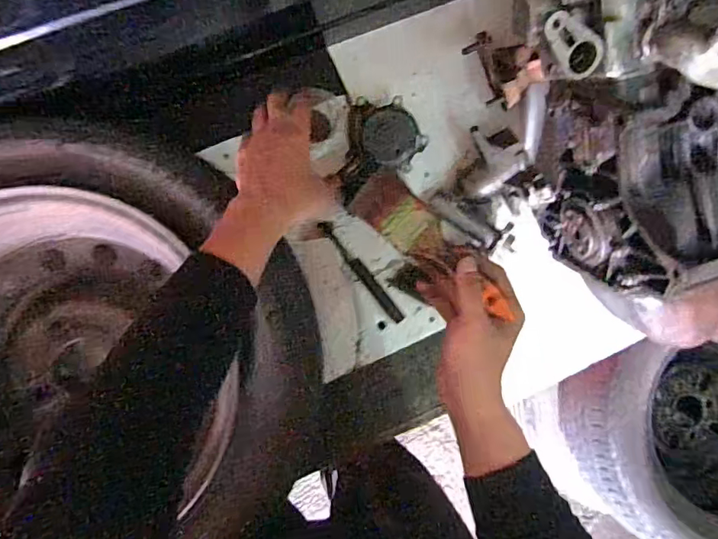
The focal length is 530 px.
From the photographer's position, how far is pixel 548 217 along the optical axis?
733 millimetres

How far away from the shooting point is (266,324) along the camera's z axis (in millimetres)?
562

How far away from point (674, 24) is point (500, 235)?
0.304 meters

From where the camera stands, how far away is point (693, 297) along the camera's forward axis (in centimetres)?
59.7

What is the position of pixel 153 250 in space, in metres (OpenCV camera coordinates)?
(-0.224, -0.021, 0.580)

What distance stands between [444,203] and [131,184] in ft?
1.309

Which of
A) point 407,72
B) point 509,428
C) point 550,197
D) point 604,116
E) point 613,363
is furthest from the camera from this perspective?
point 613,363

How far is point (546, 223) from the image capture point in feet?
2.422

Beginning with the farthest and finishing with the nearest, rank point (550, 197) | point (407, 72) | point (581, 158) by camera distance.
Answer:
point (407, 72), point (550, 197), point (581, 158)

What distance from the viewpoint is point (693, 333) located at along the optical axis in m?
0.632

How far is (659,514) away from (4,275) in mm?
1097

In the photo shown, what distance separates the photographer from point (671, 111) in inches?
21.01

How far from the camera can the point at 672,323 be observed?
62.3 centimetres

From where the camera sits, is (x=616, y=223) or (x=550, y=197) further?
(x=550, y=197)

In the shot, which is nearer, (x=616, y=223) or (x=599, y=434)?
(x=616, y=223)

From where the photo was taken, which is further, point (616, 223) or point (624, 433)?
point (624, 433)

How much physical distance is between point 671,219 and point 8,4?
0.668m

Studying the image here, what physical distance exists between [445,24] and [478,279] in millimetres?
506

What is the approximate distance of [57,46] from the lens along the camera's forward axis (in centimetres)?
51.6

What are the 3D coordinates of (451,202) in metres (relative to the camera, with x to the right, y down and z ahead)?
(0.127, -0.092, 0.727)

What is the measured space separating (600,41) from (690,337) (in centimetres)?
36.6

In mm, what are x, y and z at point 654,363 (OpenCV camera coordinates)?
(528, 168, 946)

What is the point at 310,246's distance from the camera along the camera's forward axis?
0.725m
